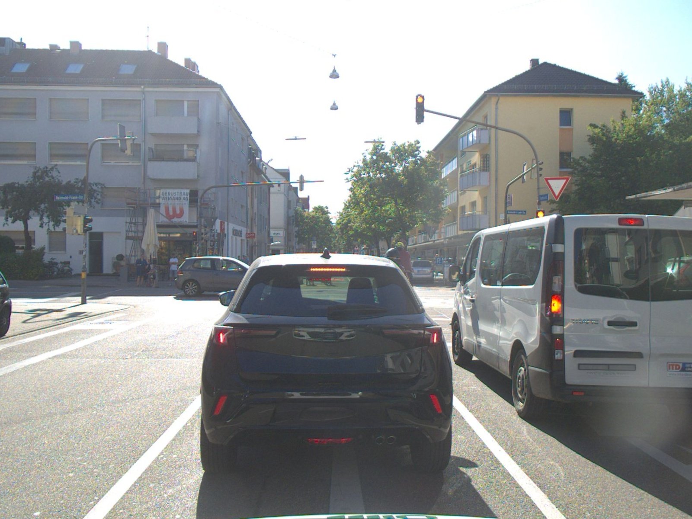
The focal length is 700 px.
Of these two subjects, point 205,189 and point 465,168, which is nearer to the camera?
point 205,189

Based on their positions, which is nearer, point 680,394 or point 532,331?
point 680,394

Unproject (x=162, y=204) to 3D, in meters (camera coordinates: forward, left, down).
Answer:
(44.17, 11.58, -3.31)

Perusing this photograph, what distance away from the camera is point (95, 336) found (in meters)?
13.8

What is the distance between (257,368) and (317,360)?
40 cm

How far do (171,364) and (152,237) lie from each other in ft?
110

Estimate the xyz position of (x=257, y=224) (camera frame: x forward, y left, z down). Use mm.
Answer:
(73354, 9263, -3520)

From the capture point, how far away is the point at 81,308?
21043 mm

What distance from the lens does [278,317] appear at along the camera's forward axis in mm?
4598

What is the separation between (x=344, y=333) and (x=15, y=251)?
43.8 meters

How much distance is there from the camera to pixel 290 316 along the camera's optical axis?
14.9ft

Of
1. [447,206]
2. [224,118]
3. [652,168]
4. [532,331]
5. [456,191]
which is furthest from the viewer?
[447,206]

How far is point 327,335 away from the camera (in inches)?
177

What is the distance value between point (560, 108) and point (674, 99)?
8.63m

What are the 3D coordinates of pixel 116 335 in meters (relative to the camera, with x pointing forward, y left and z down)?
(13.92, 4.57, 1.44)

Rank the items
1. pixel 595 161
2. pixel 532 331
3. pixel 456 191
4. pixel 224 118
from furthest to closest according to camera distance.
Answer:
pixel 456 191
pixel 224 118
pixel 595 161
pixel 532 331

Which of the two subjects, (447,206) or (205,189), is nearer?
(205,189)

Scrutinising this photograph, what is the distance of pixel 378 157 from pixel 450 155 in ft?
48.5

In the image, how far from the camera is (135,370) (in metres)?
9.43

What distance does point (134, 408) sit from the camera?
7.13 metres

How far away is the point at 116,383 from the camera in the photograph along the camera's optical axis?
8.61 meters

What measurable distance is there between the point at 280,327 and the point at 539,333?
304 cm

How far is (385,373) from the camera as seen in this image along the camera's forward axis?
4.47m
